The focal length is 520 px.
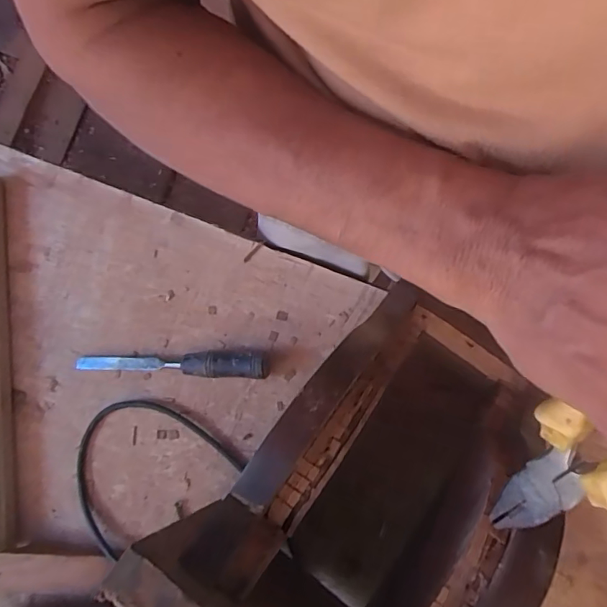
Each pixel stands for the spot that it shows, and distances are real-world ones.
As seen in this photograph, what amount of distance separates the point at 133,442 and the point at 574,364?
45.8cm

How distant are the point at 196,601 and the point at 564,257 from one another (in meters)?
0.221

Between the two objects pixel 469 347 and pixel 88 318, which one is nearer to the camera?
pixel 469 347

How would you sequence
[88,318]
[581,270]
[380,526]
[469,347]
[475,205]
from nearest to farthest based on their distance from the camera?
[581,270] → [475,205] → [469,347] → [380,526] → [88,318]

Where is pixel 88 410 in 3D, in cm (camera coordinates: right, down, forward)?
(-22.2, 11.0, 54.0)

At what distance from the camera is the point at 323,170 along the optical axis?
22.8 cm

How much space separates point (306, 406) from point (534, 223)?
0.531 ft

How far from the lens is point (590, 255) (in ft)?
0.574

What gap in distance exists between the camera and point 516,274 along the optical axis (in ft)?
0.648

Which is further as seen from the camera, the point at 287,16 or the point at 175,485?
the point at 175,485

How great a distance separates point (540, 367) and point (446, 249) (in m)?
0.058

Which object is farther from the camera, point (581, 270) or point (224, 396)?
point (224, 396)

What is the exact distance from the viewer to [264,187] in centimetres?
24.2

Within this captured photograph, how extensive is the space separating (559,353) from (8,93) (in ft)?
5.387

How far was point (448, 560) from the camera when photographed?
30.1 centimetres

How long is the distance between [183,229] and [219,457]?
0.251 meters

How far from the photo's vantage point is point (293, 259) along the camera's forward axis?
0.569 metres

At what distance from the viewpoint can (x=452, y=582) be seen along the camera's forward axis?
0.285 metres

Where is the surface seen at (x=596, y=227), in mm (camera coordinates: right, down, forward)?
(99, -26, 176)

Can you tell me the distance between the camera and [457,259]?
0.210 metres

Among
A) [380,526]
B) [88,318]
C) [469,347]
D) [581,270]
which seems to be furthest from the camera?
[88,318]

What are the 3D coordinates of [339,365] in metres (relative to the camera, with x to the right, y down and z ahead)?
(0.022, 0.038, 0.322)

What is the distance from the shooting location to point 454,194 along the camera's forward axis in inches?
8.34
